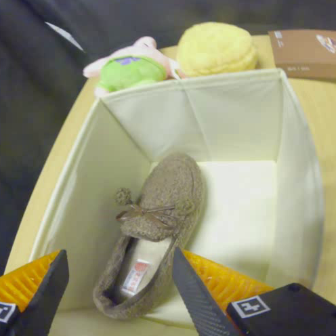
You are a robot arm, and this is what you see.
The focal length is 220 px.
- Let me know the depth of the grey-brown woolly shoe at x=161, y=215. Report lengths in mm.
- 216 mm
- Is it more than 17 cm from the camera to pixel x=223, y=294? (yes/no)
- no
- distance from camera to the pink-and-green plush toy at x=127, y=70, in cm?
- 38.8 cm
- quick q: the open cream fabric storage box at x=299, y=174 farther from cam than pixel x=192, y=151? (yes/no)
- no
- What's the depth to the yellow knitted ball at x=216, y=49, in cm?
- 33.0 cm
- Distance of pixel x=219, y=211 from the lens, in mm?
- 269 mm
